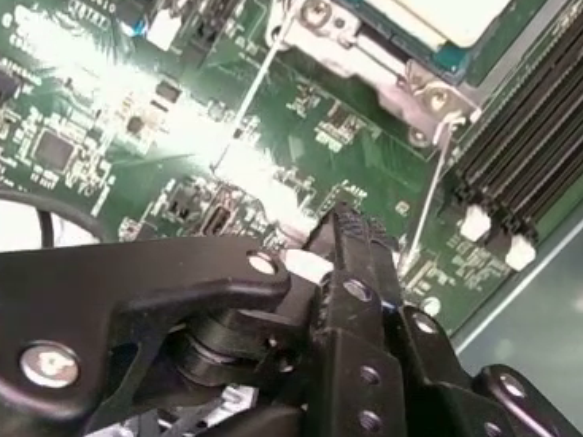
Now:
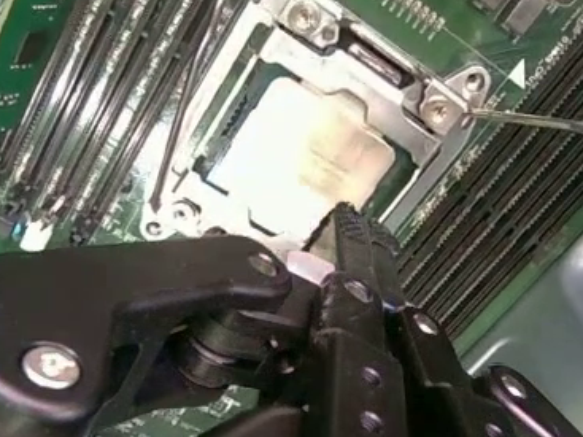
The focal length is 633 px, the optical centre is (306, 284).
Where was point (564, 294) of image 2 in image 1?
out of view
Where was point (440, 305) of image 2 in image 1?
[573, 130]
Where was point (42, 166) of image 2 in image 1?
out of view
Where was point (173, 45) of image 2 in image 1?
out of view
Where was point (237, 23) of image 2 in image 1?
out of view
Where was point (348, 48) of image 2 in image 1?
out of view
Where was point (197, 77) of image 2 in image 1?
out of view
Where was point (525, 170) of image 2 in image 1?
out of view
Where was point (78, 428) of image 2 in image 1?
on the gripper
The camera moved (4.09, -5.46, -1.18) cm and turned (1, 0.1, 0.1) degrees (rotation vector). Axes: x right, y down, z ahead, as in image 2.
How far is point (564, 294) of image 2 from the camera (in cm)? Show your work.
Match in image 1: out of view, so can't triangulate
Depth by eye ≈ 20.5 cm
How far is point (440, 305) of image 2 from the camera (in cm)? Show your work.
Match in image 1: (573, 130)
Lens distortion: small
Corrected for the turn = (573, 130) rotated by (-1, -0.1, -0.1) degrees = (570, 141)
Parallax in y = 141 - 305 = -164 px
Pixels from centre = 141 - 284 = -143 px
Depth = (focal length × move down - pixels from centre × move ahead) / parallax = (633 × (-5.46) - (-143) × (-1.18)) / (-164) = (-3456.18 - 168.74) / (-164) = -3624.92 / (-164) = 22.1 cm
